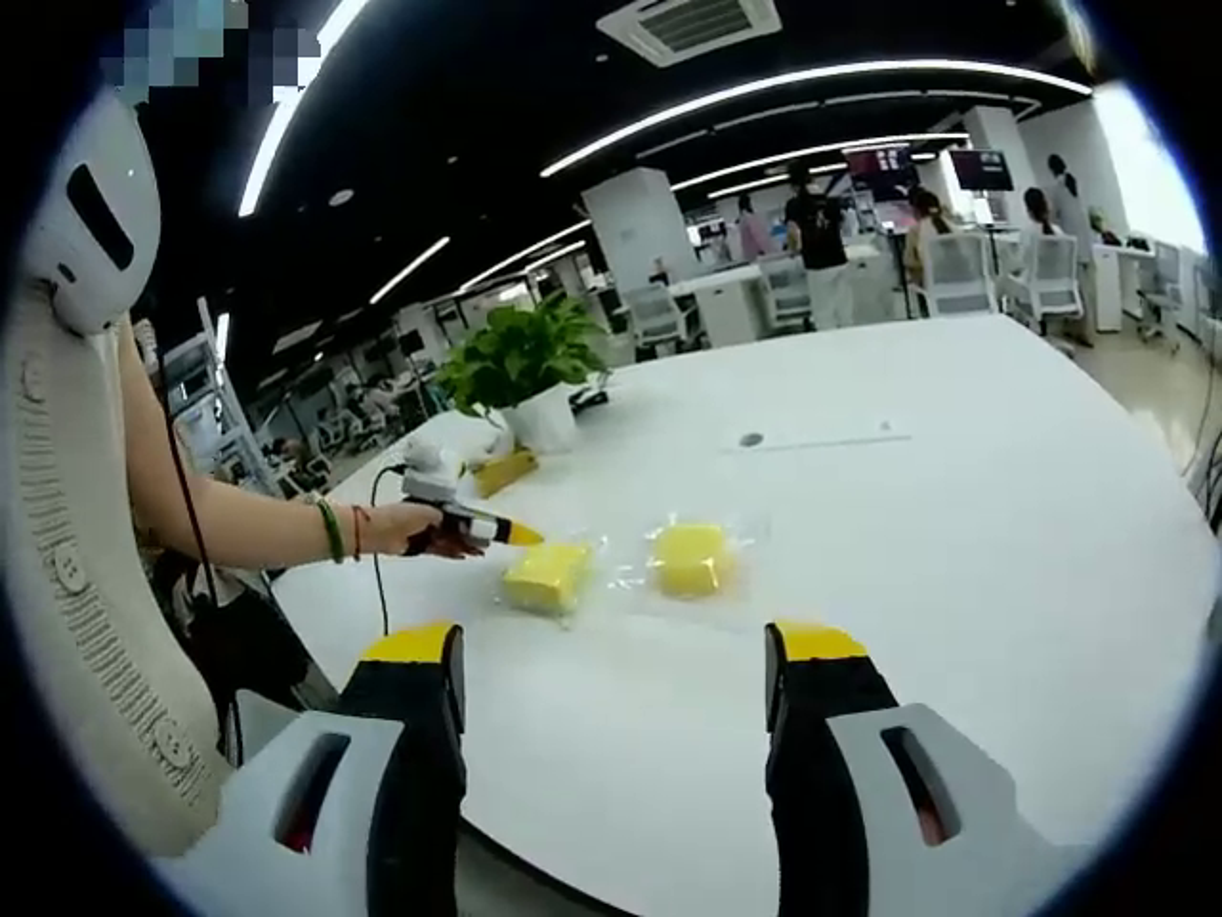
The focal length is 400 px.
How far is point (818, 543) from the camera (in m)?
0.369
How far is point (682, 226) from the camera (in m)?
5.149
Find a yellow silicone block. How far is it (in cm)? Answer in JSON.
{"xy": [694, 562], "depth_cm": 36.8}
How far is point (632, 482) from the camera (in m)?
0.625
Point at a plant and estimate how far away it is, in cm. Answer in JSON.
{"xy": [527, 352], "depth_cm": 77.2}
